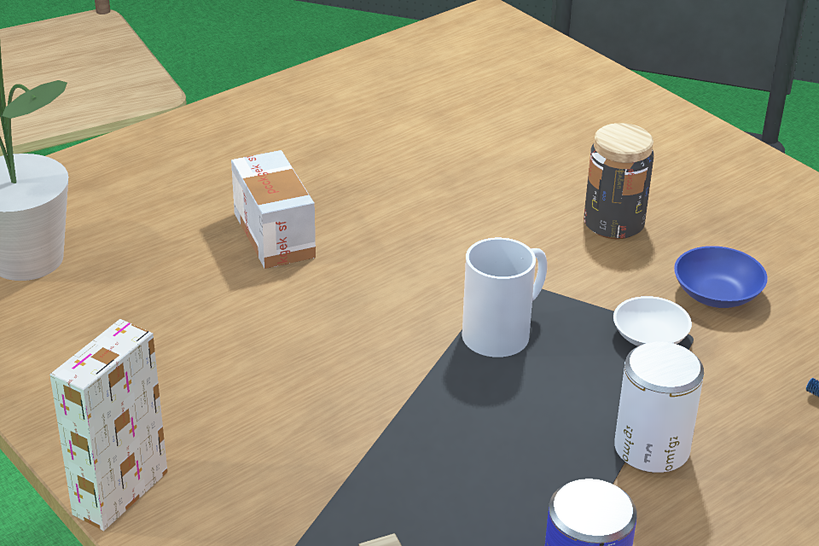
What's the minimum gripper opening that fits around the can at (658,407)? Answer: around 0.07 metres
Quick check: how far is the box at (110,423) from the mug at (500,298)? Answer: around 0.43 metres
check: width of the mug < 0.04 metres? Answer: nope
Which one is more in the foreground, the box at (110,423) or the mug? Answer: the box
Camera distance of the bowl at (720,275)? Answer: around 1.72 metres
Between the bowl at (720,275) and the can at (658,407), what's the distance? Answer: around 0.35 metres
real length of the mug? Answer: around 0.12 metres
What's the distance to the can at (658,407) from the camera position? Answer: around 1.41 metres
